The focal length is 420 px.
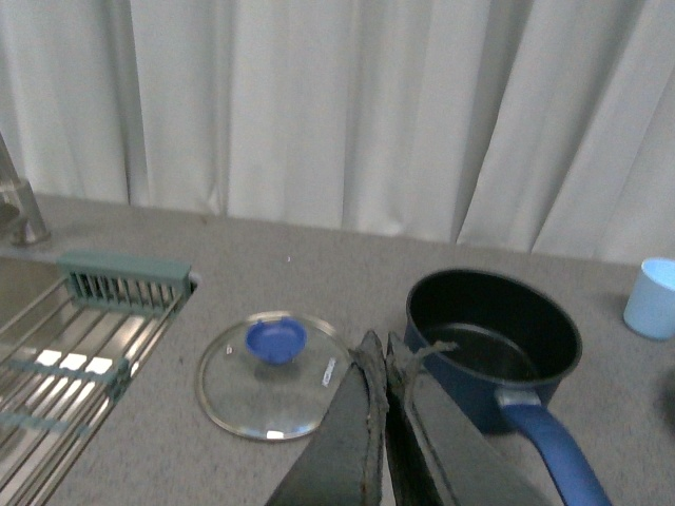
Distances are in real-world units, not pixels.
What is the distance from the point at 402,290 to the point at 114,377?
374 mm

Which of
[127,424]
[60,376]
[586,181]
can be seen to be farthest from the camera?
[586,181]

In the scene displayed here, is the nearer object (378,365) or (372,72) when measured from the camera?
(378,365)

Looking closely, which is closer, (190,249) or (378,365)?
(378,365)

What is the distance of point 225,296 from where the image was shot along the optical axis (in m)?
0.564

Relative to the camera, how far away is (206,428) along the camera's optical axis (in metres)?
0.392

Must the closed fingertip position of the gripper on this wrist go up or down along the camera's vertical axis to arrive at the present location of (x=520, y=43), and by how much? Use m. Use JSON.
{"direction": "up", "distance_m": 0.292}

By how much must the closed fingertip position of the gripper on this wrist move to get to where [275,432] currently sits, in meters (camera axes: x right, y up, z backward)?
(-0.067, -0.142, -0.288)

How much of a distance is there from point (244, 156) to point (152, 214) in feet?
0.665

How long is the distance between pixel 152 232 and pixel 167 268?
0.398 ft

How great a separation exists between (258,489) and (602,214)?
620 mm

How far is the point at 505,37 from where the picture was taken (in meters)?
0.555

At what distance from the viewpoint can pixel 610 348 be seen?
0.525 m

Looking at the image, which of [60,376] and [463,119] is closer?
[60,376]

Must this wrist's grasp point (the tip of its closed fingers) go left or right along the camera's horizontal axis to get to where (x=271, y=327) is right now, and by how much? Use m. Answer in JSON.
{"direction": "left", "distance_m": 0.079}

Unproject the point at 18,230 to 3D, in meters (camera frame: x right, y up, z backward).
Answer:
(-0.477, 0.044, -0.623)

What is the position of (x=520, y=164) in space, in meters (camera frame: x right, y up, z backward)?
(0.270, 0.140, -0.618)

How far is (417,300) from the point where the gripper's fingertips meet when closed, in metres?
0.374

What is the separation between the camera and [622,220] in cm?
66.4

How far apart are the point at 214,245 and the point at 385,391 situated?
0.625 metres

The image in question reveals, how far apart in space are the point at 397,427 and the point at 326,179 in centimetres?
62.3

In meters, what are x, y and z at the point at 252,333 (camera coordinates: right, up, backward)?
(-0.086, -0.075, -0.428)

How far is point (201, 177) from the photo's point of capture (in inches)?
28.20

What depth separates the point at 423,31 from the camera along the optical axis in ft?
1.812

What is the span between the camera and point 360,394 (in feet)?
0.247

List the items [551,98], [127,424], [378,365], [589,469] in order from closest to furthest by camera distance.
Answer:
[378,365], [589,469], [127,424], [551,98]

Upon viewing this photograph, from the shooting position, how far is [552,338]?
0.446 meters
